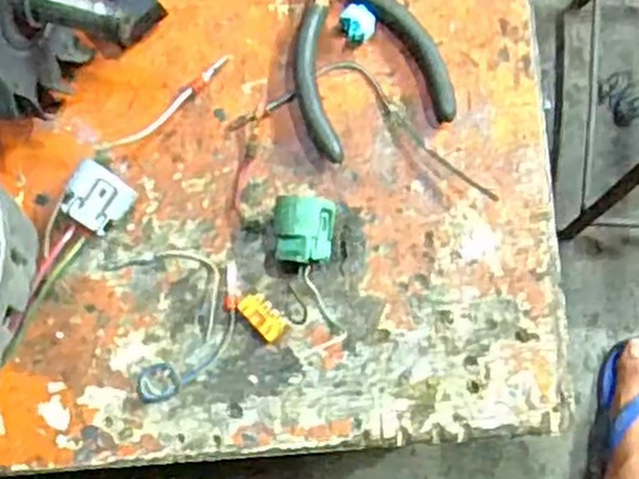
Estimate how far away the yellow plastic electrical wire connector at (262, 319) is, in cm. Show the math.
Edge pixels: (241, 295), (282, 338)
Real size: about 2.6 cm
Apparent size = sqrt((282 - 241)^2 + (338 - 295)^2) = 59 px
Focal length: about 820 px
Distance from the camera = focal length * real size / apparent size = 820 * 2.6 / 59 = 36.1 cm
